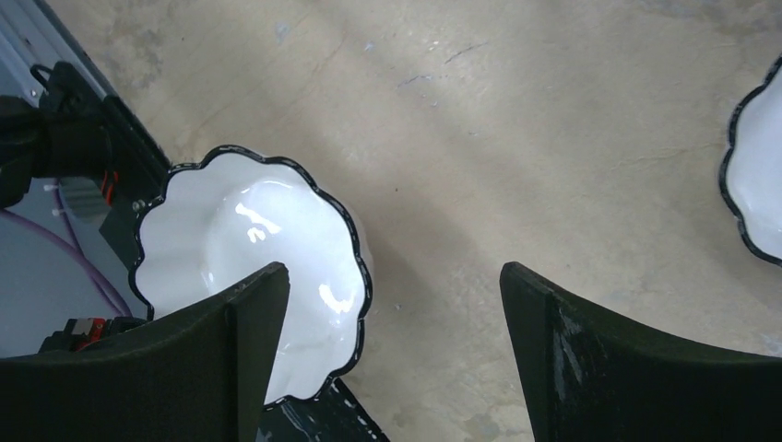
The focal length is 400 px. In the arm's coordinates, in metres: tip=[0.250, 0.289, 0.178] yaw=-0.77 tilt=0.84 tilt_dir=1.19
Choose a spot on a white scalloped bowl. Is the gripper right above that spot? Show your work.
White scalloped bowl: pixel (245, 215)
Going straight down, the gripper lands at: (481, 220)
Gap right in the picture ≈ -0.114 m
Gap up in the picture ≈ 0.010 m
Picture right, in the arm's axes = (cos(yaw), sin(yaw)) = (cos(-0.77), sin(-0.77)) = (0.718, -0.696)
Picture up, in the arm's axes = (-sin(yaw), cos(yaw)) = (0.696, 0.718)
Move = gap right × picture right + gap up × picture up = -0.114 × (0.718, -0.696) + 0.010 × (0.696, 0.718) = (-0.075, 0.087) m
New position = tip + move = (0.250, 0.289) + (-0.075, 0.087) = (0.175, 0.376) m
Distance to move = √((-0.075)² + 0.087²) = 0.115 m
Lined up (within 0.02 m)? 0.115 ≥ 0.02, so no
